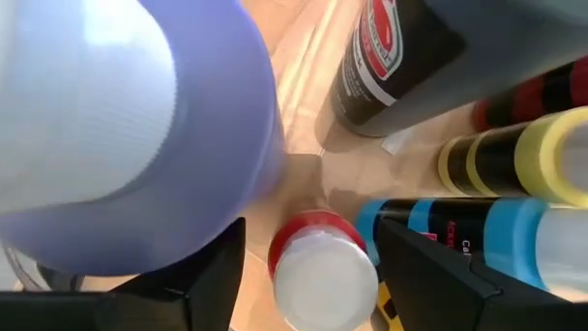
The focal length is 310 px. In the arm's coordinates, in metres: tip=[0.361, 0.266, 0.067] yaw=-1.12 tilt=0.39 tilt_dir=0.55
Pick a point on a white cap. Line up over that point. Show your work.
White cap: pixel (324, 276)
Going straight down, the gripper lands at: (310, 231)
Error right in the picture: about 0.002 m
Error up in the picture: about -0.008 m
Picture right, in the arm's axes = (cos(yaw), sin(yaw)) = (cos(-1.12), sin(-1.12)) = (0.436, -0.900)
Picture up, in the arm's axes = (-sin(yaw), cos(yaw)) = (0.900, 0.436)
Move = error right * picture right + error up * picture up = 0.002 * (0.436, -0.900) + (-0.008) * (0.900, 0.436) = (-0.006, -0.005) m
New position = tip + move = (0.361, 0.266) + (-0.006, -0.005) = (0.355, 0.261) m
Distance to move = sqrt((-0.006)^2 + (-0.005)^2) = 0.008 m
Already lined up (within 0.02 m)? 0.008 < 0.02, so yes
